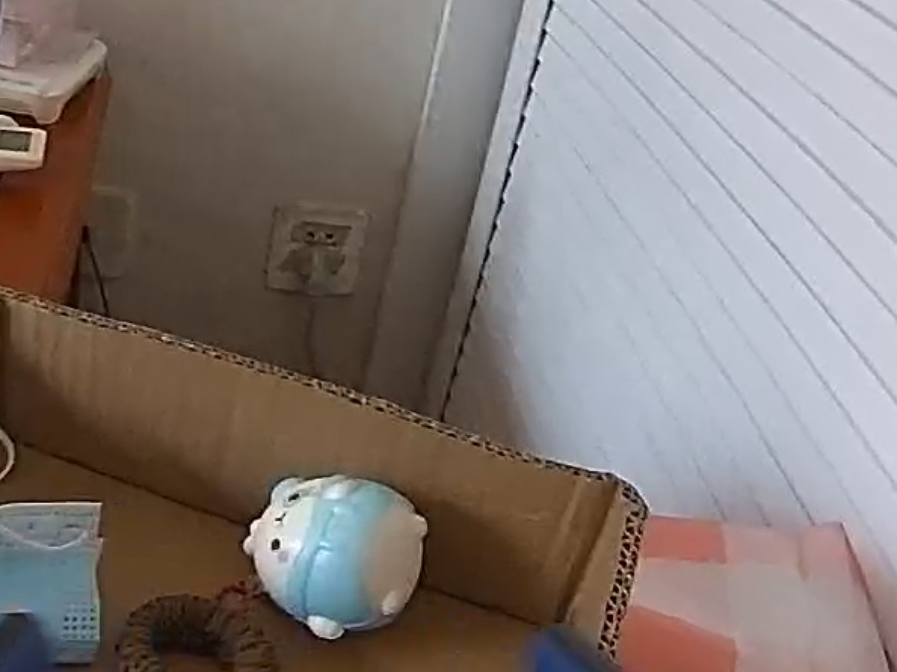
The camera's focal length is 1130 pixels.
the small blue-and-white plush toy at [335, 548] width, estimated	48 millimetres
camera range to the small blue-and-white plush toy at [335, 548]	312 millimetres
